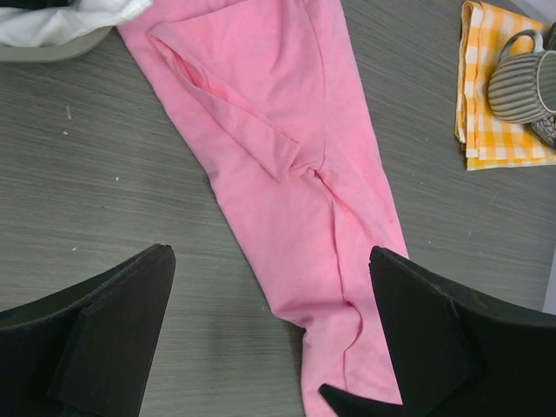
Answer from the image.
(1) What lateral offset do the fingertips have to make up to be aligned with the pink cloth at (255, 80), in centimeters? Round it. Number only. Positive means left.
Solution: +2
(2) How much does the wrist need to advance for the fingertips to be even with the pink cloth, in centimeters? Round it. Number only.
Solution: 26
